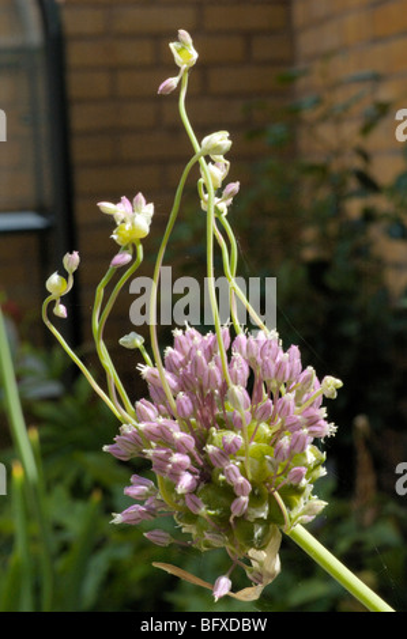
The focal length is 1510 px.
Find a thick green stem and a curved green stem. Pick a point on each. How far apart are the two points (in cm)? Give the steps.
Thick green stem: pixel (338, 570), depth ≈ 47.8 cm
Curved green stem: pixel (210, 231), depth ≈ 46.6 cm
Difference in the image plane ≈ 11.4 cm
Depth difference = 47.8 − 46.6 = 1.2 cm
Straight-line distance = √(difference in the image plane² + depth difference²) = √(11.4² + 1.2²) = 11.5 cm
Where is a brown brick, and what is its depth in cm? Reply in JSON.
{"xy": [110, 53], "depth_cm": 322.1}
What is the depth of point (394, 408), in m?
2.295
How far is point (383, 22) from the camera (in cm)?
266.0
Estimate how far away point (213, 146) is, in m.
0.461
